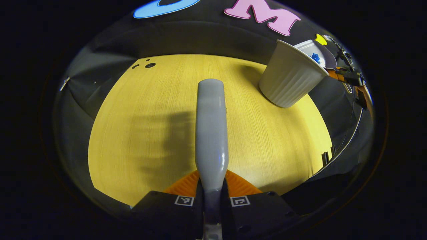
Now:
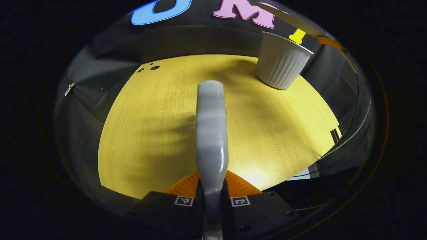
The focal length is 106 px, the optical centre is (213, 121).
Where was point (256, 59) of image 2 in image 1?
[264, 67]
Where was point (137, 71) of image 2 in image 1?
[132, 67]
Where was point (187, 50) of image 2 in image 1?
[188, 47]
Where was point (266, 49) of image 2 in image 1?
[277, 59]
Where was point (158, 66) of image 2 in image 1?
[154, 63]
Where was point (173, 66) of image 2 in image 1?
[170, 65]
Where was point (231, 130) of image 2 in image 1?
hidden
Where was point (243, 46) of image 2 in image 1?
[250, 49]
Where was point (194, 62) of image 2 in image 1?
[194, 62]
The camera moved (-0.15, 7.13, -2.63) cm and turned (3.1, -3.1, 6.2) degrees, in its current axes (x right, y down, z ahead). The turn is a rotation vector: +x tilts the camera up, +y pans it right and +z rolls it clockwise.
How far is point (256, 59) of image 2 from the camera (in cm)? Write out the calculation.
Match in image 1: (264, 67)
Lens distortion: too large to triangulate
Estimated depth ≈ 54.6 cm
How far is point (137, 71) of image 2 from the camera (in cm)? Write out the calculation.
Match in image 1: (132, 67)
Lens distortion: too large to triangulate
Estimated depth ≈ 45.0 cm
